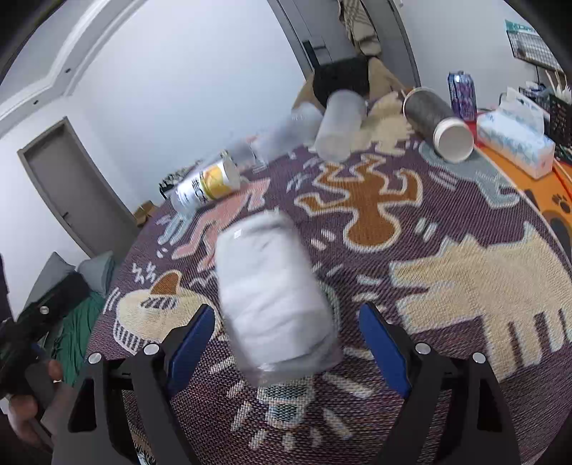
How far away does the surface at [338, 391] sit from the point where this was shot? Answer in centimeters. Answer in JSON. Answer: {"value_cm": 11.8}
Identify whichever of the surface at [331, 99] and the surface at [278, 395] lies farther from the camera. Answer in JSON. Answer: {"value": "surface at [331, 99]"}
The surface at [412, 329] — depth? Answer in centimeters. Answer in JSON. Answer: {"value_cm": 12.5}
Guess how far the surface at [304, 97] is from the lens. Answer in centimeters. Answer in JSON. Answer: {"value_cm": 87.5}
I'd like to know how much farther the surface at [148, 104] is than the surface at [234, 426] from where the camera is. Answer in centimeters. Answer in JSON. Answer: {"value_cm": 130.0}
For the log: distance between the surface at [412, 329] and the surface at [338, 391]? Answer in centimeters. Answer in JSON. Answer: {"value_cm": 6.5}
